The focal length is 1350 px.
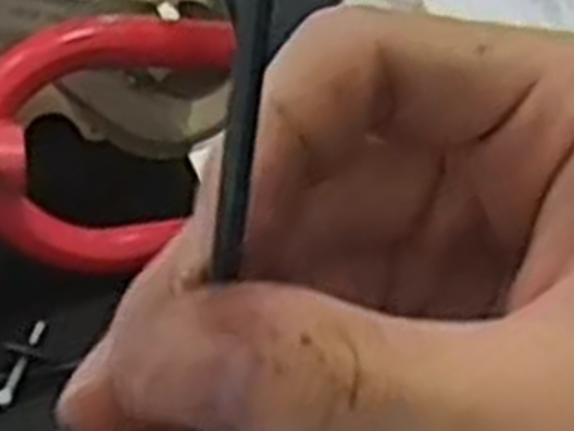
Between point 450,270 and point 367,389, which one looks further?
point 450,270

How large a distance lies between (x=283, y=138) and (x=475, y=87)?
0.031 m

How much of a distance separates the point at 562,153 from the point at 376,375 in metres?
0.047

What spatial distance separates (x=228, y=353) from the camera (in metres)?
0.167

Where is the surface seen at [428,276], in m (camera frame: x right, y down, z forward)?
(0.023, 0.010, 0.219)

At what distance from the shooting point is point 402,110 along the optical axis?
0.198 meters

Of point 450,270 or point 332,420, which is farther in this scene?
point 450,270

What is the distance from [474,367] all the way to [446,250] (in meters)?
0.039

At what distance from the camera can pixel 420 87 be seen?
19.5 cm

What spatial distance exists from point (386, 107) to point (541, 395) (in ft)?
0.155

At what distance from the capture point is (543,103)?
0.641 ft

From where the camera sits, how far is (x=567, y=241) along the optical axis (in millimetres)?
196

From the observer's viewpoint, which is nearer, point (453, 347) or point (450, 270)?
point (453, 347)

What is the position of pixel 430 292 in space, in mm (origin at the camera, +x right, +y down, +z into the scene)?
(23, 13, 221)

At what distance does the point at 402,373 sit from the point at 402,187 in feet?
0.147

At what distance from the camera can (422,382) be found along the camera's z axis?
0.175 m

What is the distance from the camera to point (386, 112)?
0.196 meters

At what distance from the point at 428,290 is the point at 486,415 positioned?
47 millimetres

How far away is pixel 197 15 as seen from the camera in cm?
74.5

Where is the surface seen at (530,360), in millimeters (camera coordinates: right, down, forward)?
(33, 20, 184)

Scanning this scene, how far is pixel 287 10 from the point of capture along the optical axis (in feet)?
2.015
